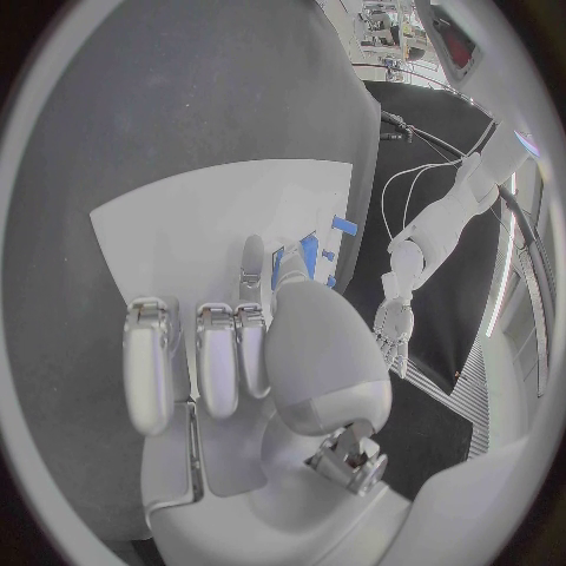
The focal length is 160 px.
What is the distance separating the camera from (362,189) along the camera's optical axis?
42.1cm

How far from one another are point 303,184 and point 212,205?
11.3 cm

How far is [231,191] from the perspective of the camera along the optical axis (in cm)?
10.3

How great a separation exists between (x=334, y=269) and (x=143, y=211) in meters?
0.381

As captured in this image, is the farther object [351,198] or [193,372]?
[351,198]

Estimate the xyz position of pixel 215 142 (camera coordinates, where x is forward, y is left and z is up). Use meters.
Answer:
(0.082, 0.040, 0.072)

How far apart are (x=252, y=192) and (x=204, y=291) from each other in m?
0.072

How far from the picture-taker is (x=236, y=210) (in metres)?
0.112

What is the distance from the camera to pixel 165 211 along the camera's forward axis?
7.3 cm

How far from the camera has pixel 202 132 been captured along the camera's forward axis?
0.242 ft

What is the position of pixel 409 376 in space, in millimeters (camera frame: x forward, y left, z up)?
(779, -892, -514)

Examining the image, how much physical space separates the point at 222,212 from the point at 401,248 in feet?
1.187

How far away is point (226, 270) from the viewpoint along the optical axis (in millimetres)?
122

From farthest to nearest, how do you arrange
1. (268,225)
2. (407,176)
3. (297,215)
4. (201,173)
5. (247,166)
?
1. (407,176)
2. (297,215)
3. (268,225)
4. (247,166)
5. (201,173)

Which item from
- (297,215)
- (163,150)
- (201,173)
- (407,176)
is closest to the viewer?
(163,150)

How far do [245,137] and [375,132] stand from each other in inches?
22.87

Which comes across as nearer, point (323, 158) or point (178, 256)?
point (178, 256)

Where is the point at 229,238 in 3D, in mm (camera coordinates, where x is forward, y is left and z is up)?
(114, 36, 26)

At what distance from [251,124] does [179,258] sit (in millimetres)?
94

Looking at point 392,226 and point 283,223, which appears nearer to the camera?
point 283,223

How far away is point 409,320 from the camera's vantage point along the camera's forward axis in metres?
0.284

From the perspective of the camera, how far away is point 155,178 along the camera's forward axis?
63 millimetres

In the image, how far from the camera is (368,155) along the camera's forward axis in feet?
1.258
